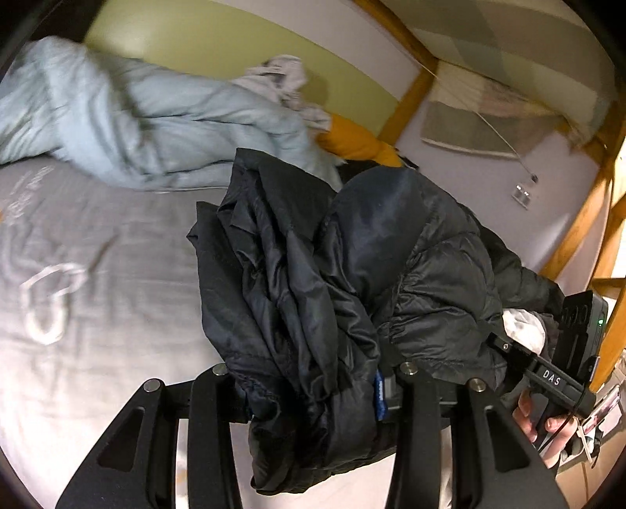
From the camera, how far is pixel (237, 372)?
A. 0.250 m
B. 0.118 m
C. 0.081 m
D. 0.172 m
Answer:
C. 0.081 m
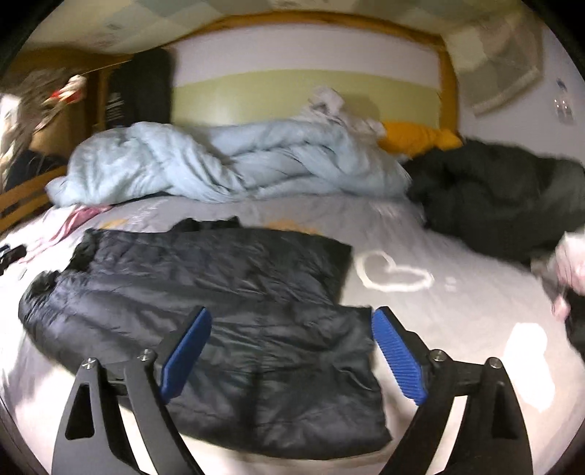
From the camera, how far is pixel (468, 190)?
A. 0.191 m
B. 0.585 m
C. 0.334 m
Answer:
C. 0.334 m
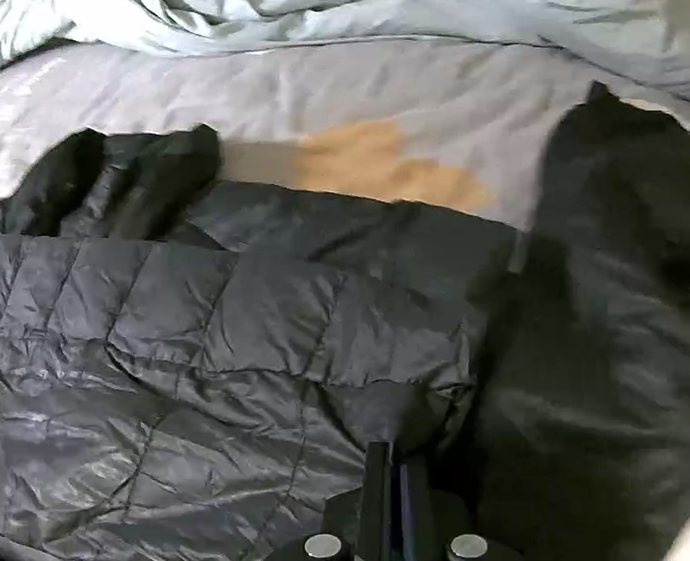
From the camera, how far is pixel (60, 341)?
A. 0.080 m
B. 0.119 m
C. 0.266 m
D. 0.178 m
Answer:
D. 0.178 m
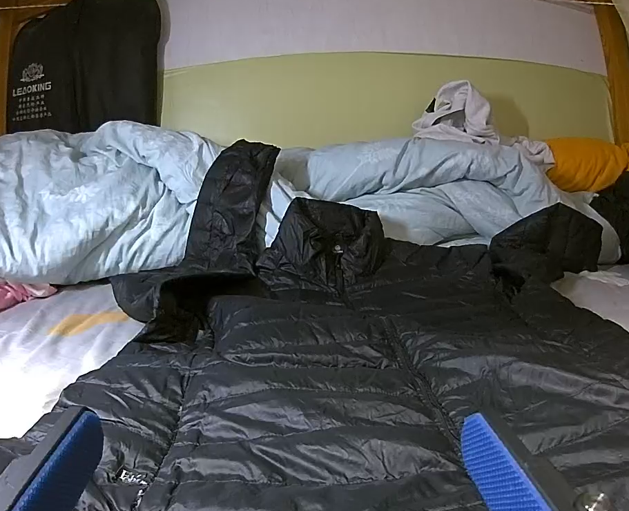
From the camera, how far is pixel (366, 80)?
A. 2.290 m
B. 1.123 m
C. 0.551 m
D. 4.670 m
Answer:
B. 1.123 m
